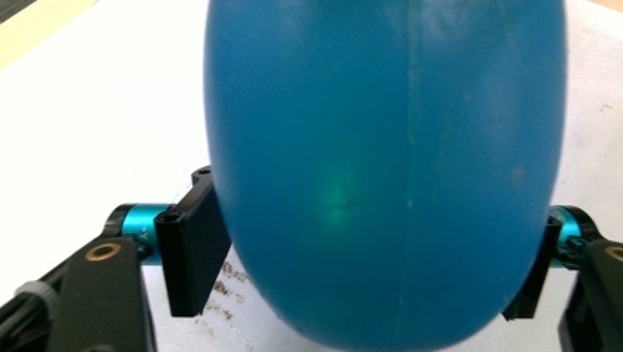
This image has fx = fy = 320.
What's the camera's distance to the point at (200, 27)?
The camera is 0.275 m from the point at (200, 27).

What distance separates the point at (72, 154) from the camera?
Depth: 0.225 m.

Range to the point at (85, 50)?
The depth is 0.268 m.

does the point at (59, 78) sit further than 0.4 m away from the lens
No.

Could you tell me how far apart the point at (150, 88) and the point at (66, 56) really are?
Around 0.088 m, point to point.

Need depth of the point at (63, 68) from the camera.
Roughly 0.260 m from the viewpoint.

